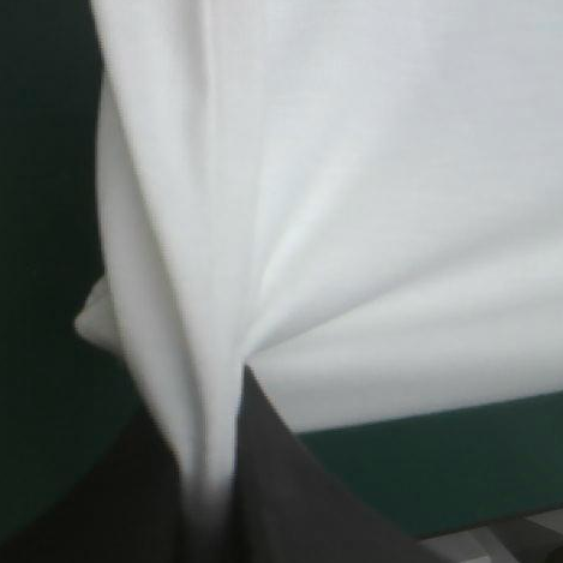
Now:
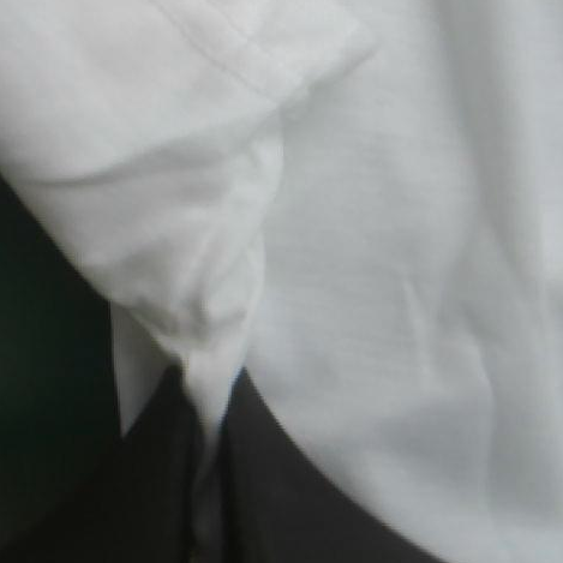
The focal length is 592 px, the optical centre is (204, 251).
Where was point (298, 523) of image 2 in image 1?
on the gripper
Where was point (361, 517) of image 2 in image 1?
on the gripper
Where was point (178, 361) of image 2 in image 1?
moved
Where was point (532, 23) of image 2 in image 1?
out of view
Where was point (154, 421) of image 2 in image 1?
on the gripper
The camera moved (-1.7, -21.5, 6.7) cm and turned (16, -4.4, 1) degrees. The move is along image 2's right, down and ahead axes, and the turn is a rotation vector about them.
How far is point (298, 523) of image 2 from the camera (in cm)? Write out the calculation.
Match in image 1: it moves with the camera, so can't triangulate
Depth by eye ≈ 6.6 cm
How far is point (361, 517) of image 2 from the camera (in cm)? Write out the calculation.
Match in image 1: it moves with the camera, so can't triangulate
Depth by eye ≈ 6.8 cm
